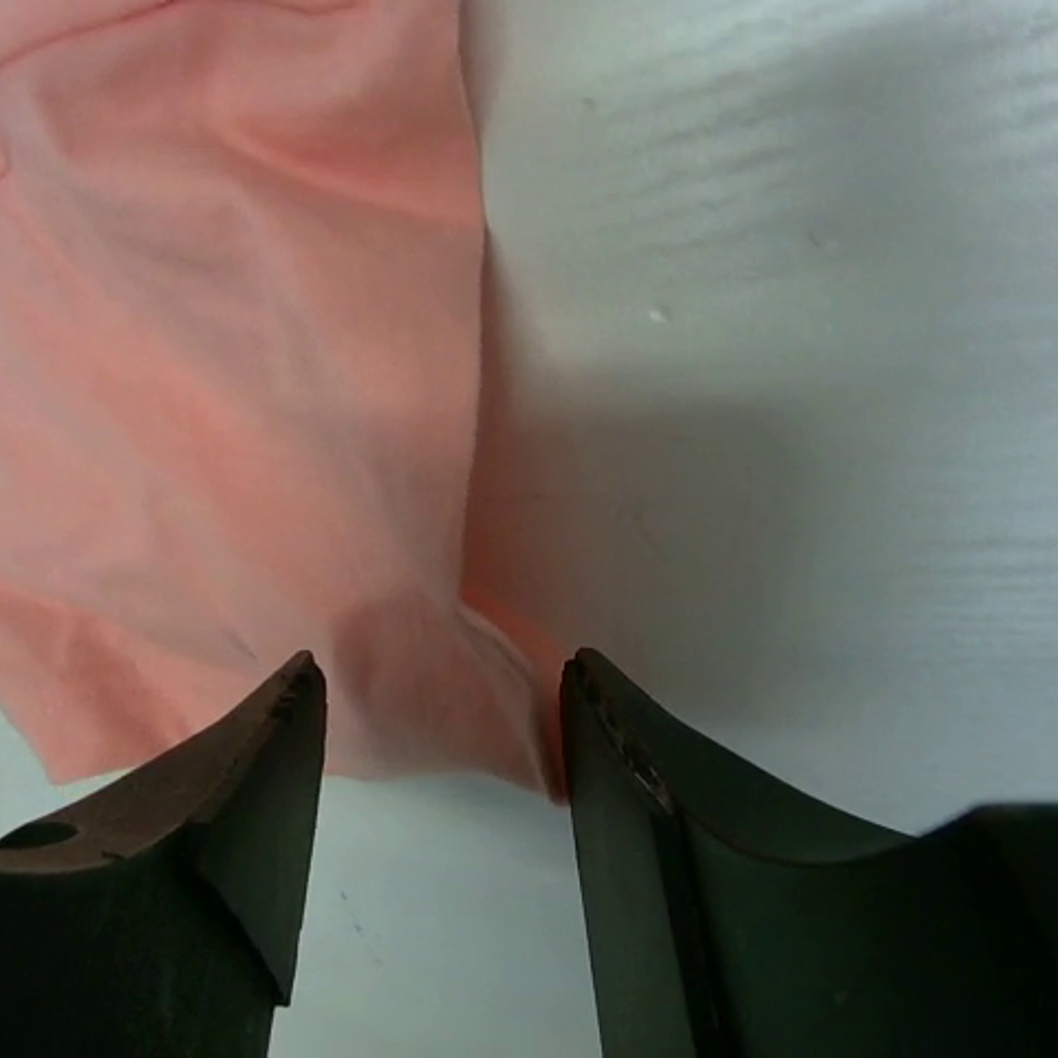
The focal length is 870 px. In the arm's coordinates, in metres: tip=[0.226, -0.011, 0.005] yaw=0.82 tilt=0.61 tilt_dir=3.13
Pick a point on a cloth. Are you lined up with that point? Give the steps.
Cloth: pixel (102, 274)
Going straight down, the gripper lands at: (462, 643)
Error right in the picture: about -0.075 m
Error up in the picture: about 0.061 m
Picture right, in the arm's axes = (cos(yaw), sin(yaw)) = (cos(0.82), sin(0.82)) = (0.682, 0.731)
Picture up, in the arm's axes = (-sin(yaw), cos(yaw)) = (-0.731, 0.682)
Move = error right * picture right + error up * picture up = -0.075 * (0.682, 0.731) + 0.061 * (-0.731, 0.682) = (-0.096, -0.013) m
New position = tip + move = (0.226, -0.011) + (-0.096, -0.013) = (0.130, -0.024) m
Distance to move = sqrt((-0.096)^2 + (-0.013)^2) = 0.097 m
Lined up (within 0.02 m)? 0.097 >= 0.02, so no
